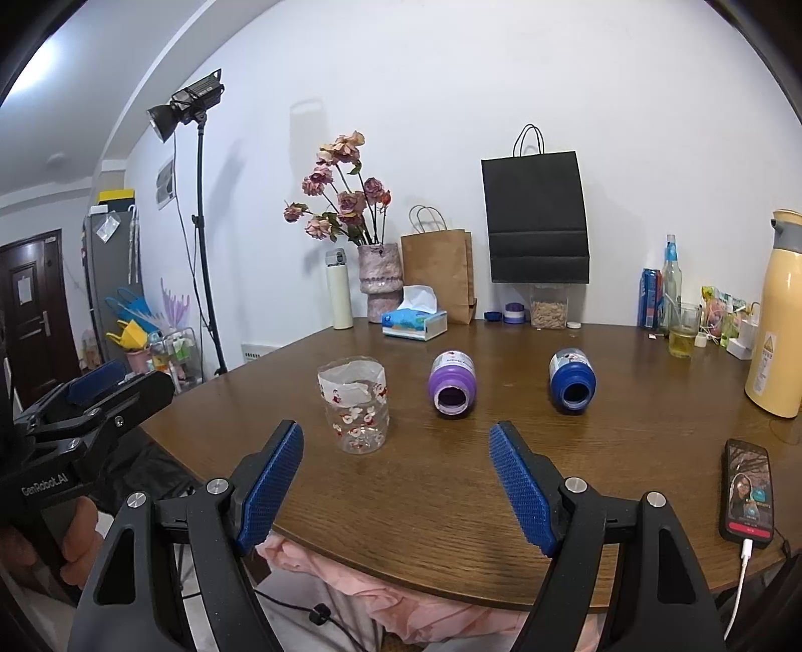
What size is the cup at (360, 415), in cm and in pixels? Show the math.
Physical size ≈ 11.1 cm
Opposite edges: (346, 358), (370, 452)
Apparent size = √((370 - 346)² + (452 - 358)²) = 97 px
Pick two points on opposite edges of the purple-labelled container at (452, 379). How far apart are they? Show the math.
Physical size ≈ 6.1 cm
Opposite edges: (428, 383), (476, 383)
Apparent size = 476 - 428 = 48 px
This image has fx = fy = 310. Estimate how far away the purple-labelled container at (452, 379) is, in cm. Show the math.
Distance = focal length × physical size / apparent size = 310 × 6.1 / 48 = 39.4 cm
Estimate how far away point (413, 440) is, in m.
0.35
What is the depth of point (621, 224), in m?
0.64
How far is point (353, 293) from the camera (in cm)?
108.4
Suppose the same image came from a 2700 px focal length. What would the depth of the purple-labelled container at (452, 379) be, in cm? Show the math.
Distance = focal length × physical size / apparent size = 2700 × 6.1 / 48 = 343.1 cm
